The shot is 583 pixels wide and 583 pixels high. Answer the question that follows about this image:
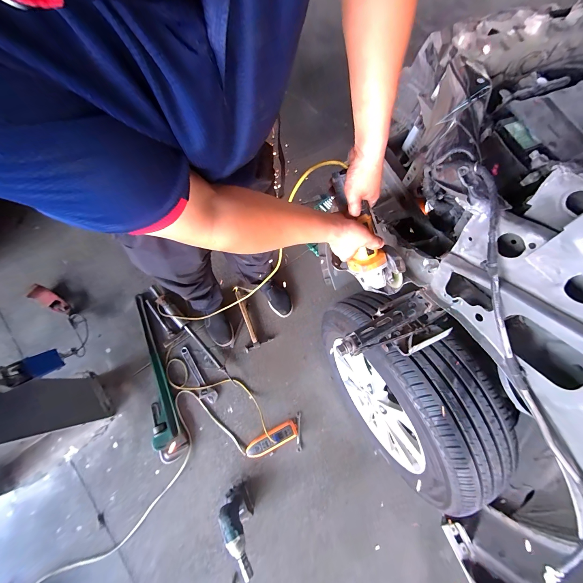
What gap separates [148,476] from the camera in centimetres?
101.9

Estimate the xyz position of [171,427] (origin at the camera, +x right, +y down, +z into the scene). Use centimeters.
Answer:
(-50.6, 57.6, 104.7)

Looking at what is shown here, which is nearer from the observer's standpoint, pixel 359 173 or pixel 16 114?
pixel 16 114

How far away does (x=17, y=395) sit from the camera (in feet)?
2.46

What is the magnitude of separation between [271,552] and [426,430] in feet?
3.07

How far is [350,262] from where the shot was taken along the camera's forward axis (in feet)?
1.79

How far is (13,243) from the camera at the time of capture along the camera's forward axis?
4.027 feet

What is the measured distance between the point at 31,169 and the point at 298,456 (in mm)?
1242

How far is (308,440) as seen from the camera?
1.11 meters

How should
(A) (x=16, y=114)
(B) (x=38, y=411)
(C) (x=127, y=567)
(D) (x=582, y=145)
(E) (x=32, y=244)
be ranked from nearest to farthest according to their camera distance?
(A) (x=16, y=114) < (D) (x=582, y=145) < (B) (x=38, y=411) < (C) (x=127, y=567) < (E) (x=32, y=244)

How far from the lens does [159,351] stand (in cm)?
116.4

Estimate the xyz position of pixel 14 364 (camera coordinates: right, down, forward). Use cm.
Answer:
(-76.3, 20.2, 68.3)

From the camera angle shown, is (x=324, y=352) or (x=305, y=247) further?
(x=305, y=247)

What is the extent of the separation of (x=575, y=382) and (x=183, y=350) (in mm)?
1259

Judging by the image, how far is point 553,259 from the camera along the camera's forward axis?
0.35 m

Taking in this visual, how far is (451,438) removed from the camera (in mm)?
553

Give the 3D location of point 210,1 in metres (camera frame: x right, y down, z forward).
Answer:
(-0.050, -0.179, 0.153)

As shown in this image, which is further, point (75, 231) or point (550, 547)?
point (75, 231)

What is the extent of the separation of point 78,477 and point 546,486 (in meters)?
1.64

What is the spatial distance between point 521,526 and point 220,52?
1195mm

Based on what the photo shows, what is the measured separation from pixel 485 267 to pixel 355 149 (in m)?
0.29

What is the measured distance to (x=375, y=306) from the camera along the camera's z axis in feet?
2.49

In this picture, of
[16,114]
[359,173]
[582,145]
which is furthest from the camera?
[582,145]
